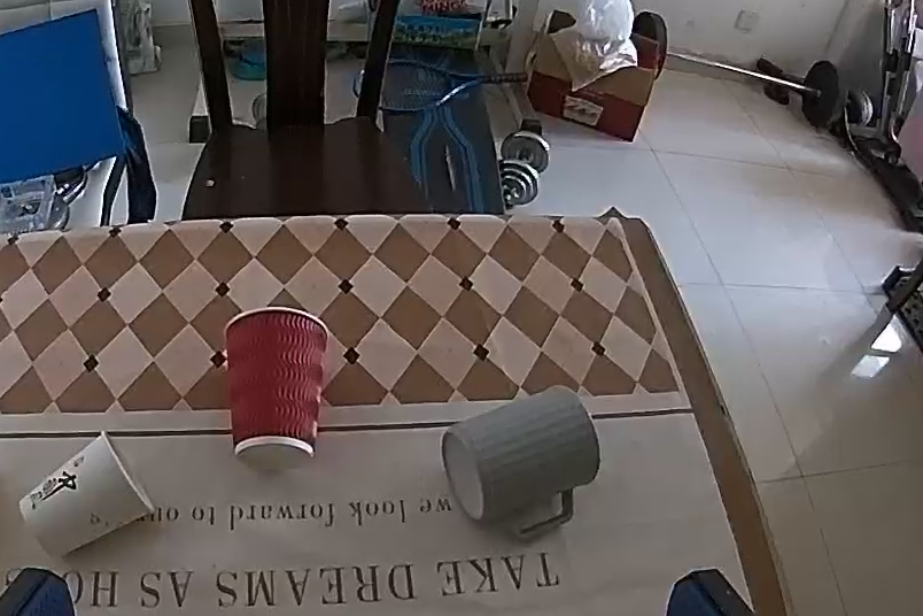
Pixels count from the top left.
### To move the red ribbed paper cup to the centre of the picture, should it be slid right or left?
right

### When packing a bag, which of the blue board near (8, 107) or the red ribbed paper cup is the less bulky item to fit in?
the red ribbed paper cup

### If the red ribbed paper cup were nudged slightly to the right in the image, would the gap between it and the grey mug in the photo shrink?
yes

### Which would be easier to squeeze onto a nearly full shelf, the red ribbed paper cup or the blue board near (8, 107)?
the red ribbed paper cup

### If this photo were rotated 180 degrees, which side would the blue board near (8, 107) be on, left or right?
right

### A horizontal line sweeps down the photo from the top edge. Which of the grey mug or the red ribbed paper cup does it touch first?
the red ribbed paper cup

